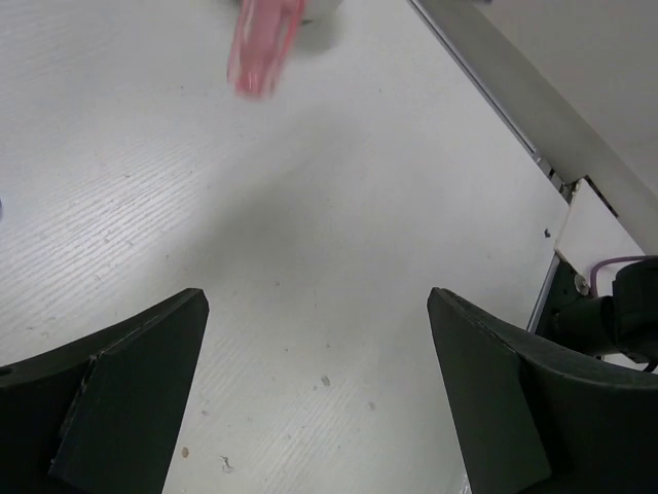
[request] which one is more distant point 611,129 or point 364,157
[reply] point 611,129
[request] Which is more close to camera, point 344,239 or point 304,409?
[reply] point 304,409
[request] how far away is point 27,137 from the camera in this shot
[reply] about 25.5 cm
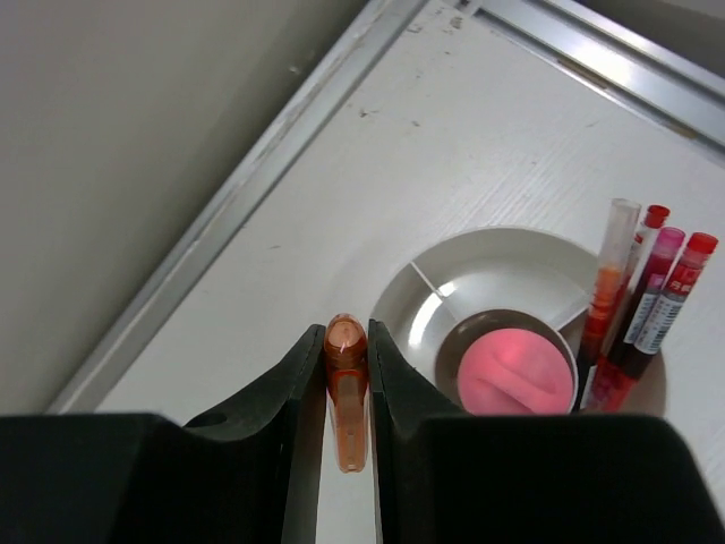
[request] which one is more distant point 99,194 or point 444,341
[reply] point 99,194
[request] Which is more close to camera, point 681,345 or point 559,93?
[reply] point 681,345
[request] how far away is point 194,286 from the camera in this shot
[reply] about 39.1 cm
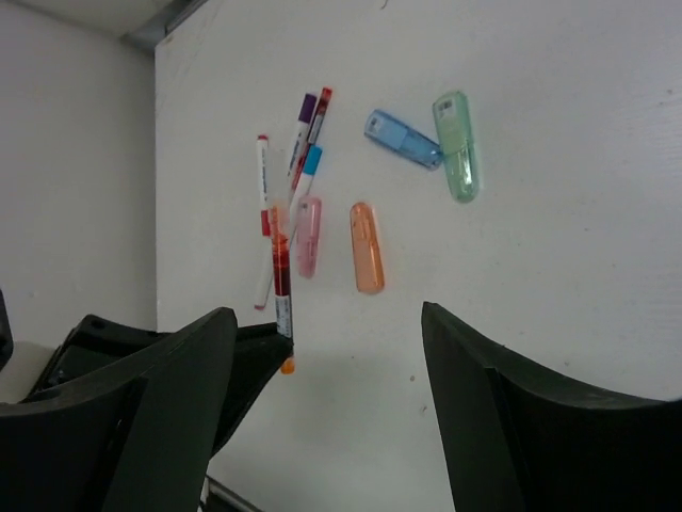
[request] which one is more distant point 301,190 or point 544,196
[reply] point 301,190
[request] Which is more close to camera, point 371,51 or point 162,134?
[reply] point 371,51
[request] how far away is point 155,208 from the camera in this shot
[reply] about 79.9 cm
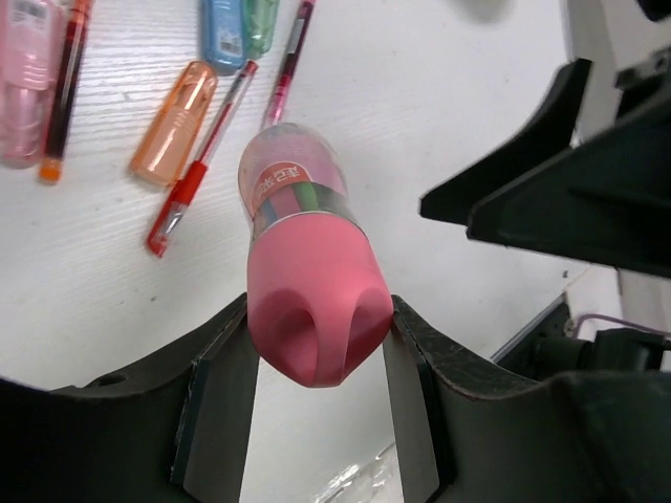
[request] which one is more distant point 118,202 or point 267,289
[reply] point 118,202
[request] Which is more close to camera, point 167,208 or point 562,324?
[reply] point 167,208
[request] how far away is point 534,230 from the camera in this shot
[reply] about 13.8 cm
